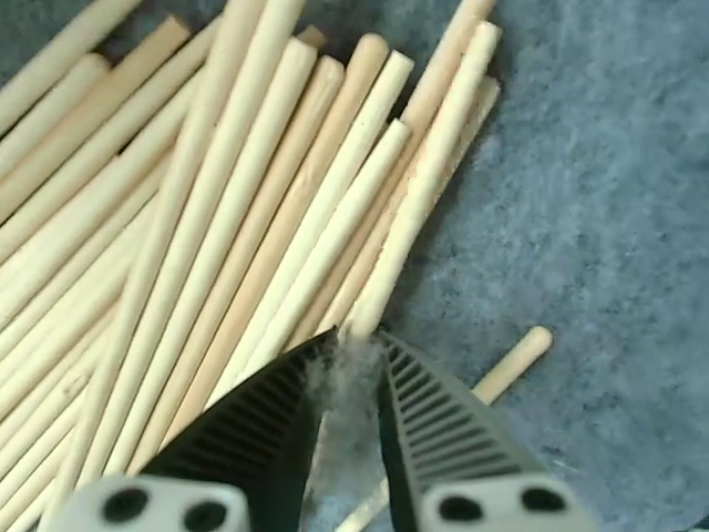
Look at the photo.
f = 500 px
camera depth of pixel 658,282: 118 millimeters
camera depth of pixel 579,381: 130 millimeters
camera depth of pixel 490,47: 95 millimeters
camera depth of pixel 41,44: 105 millimeters
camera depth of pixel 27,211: 117 millimeters
